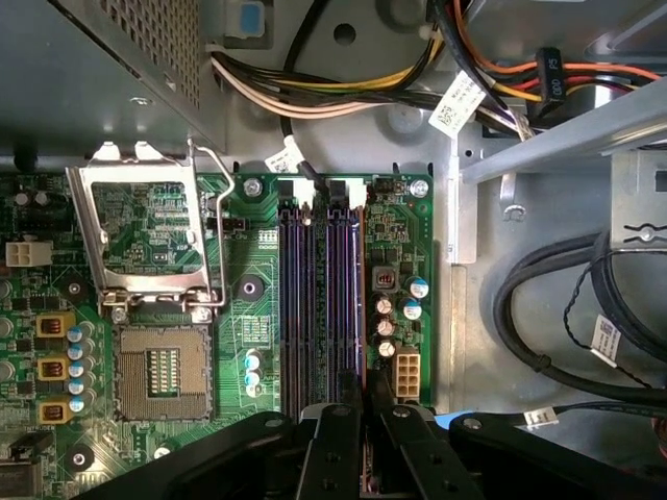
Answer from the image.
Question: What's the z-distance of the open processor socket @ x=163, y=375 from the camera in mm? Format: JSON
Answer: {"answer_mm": 177}

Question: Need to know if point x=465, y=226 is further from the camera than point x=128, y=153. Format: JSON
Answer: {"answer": true}

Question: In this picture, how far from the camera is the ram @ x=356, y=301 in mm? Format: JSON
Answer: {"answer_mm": 171}

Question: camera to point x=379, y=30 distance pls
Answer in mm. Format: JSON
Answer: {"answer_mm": 185}

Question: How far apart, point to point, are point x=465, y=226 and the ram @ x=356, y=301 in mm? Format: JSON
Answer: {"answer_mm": 61}

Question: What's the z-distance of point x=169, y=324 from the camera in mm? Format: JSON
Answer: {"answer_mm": 176}

